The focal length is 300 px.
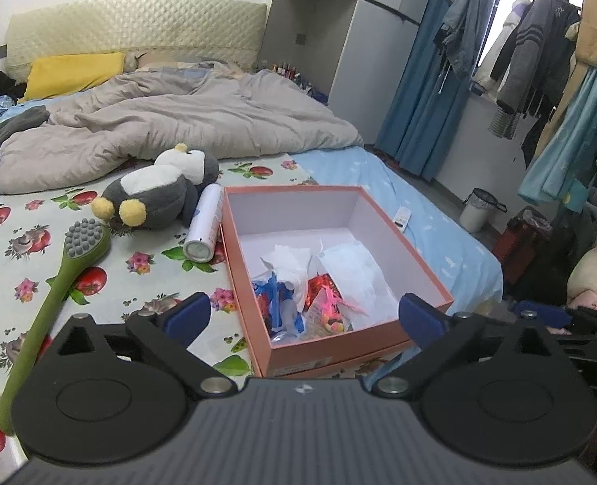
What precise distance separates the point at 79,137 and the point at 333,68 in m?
1.776

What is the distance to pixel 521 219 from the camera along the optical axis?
4.599 feet

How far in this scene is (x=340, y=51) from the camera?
1.771 meters

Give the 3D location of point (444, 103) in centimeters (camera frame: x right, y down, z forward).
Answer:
(116.2, -109.0, 198.9)

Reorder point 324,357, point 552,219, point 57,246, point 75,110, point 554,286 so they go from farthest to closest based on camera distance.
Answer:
point 552,219
point 554,286
point 75,110
point 57,246
point 324,357

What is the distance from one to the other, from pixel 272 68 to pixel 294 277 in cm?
207.0

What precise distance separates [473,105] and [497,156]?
460 mm

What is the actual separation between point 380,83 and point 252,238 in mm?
2123

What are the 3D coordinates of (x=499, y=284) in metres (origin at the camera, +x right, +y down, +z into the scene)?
(0.642, 0.143, 0.797)

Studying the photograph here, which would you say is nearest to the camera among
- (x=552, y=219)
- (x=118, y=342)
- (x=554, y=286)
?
(x=118, y=342)

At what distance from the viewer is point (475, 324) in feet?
0.273

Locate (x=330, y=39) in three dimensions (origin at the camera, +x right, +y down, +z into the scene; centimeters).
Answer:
(22.9, -146.2, 179.9)

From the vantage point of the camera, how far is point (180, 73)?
3.333ft

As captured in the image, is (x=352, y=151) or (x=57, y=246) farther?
(x=352, y=151)

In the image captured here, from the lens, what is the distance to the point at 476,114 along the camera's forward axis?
1933 millimetres

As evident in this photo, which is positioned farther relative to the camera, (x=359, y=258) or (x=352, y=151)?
(x=352, y=151)

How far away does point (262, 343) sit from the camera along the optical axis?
351mm

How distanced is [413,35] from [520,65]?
1567 mm

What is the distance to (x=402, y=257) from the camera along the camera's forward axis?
1.809 feet

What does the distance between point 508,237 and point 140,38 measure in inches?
101.47

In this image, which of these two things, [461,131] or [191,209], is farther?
[461,131]

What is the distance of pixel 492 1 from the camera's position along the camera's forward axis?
993 mm

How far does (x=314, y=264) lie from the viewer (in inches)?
24.03
